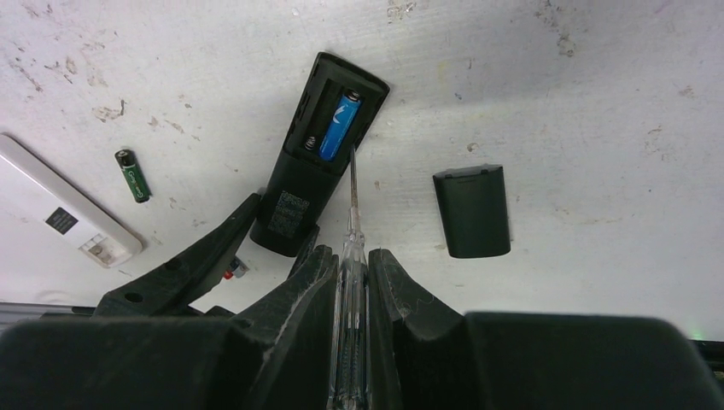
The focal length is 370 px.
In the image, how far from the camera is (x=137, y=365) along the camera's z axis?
0.03 meters

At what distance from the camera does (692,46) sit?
15.5cm

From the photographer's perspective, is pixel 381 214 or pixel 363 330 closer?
pixel 363 330

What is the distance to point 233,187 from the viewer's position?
26.5 centimetres

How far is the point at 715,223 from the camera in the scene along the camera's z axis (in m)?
0.20

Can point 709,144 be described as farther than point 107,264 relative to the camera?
No

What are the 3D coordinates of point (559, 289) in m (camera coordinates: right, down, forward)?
(0.143, 0.060, 0.262)

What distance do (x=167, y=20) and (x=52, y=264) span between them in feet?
1.13

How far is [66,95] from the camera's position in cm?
24.2

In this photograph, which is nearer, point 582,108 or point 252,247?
point 582,108

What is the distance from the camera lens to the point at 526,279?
263mm

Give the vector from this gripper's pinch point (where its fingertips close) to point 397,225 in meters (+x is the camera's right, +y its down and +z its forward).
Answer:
(0.029, -0.004, 0.106)

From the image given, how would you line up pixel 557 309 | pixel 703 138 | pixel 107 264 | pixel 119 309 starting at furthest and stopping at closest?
pixel 107 264
pixel 557 309
pixel 703 138
pixel 119 309

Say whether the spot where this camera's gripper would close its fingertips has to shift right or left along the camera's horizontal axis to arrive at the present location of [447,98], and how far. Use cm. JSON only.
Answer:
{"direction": "right", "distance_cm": 4.9}

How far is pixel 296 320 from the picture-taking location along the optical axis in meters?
0.07

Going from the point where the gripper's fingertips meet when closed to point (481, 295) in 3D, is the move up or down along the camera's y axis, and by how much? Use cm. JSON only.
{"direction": "down", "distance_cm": 5.1}

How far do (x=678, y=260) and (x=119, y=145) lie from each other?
0.38m

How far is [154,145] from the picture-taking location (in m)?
0.26

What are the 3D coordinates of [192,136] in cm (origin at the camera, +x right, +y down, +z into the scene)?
(-11.0, -4.5, 24.3)

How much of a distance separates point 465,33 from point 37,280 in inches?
20.68

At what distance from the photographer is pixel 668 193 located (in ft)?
0.65

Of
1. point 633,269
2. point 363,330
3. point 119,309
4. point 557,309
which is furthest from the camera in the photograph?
point 557,309

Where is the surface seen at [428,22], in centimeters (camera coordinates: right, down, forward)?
(3.2, -8.4, 17.1)

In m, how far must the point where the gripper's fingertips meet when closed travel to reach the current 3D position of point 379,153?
0.09

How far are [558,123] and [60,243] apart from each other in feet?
1.46

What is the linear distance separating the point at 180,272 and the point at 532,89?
0.20m

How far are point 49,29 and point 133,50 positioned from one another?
5.2cm
